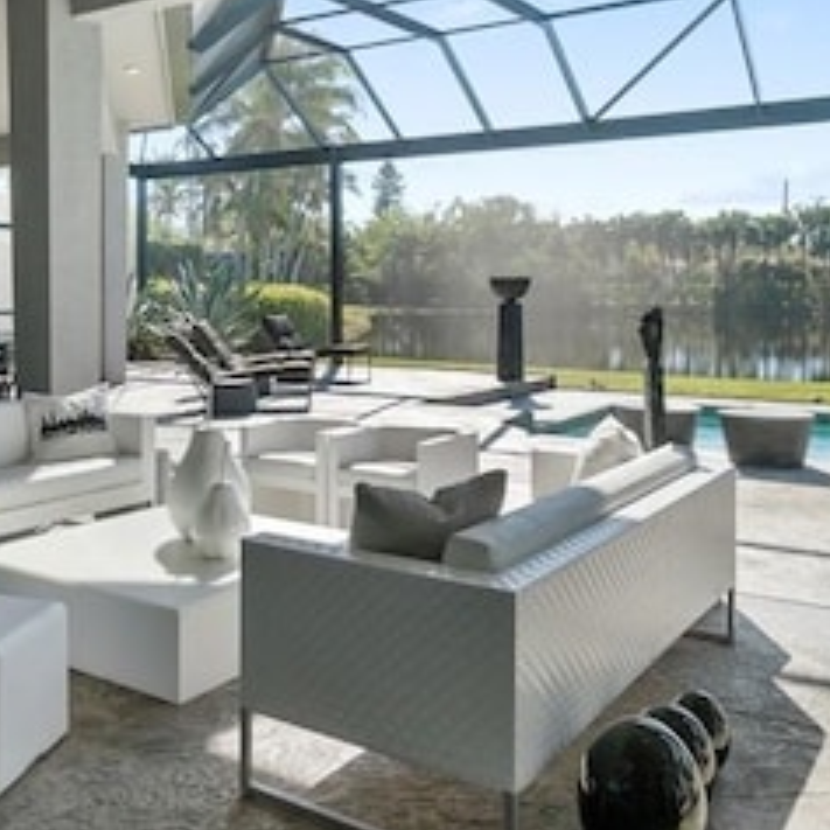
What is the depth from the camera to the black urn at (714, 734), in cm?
257.0
